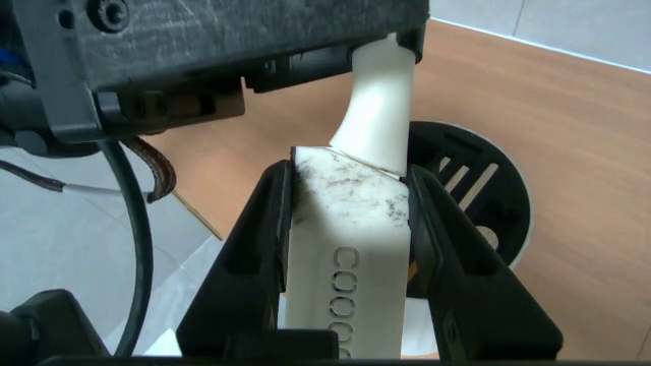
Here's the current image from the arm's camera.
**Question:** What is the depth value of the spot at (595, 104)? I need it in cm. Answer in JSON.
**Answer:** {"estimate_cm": 49.7}

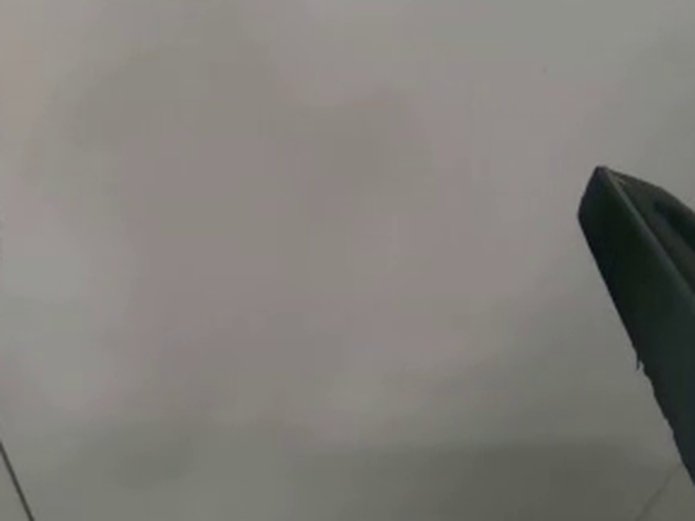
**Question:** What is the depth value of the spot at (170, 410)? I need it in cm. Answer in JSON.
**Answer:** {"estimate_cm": 38.9}

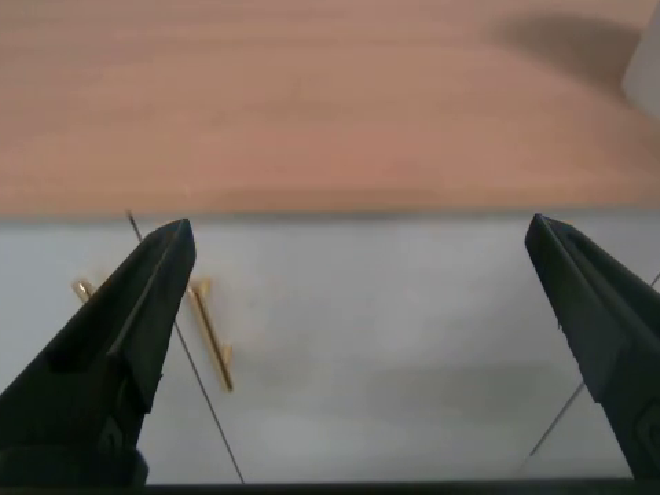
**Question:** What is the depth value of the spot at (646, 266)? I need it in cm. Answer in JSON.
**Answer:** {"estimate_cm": 30.6}

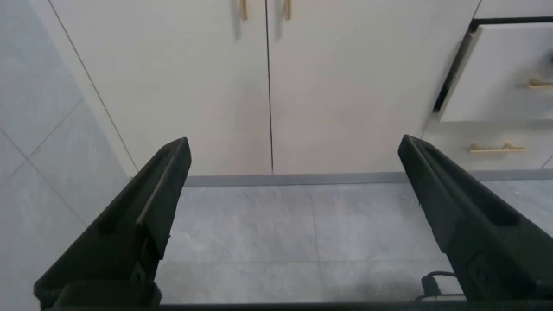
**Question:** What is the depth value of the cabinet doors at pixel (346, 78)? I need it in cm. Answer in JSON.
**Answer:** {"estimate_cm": 63.1}

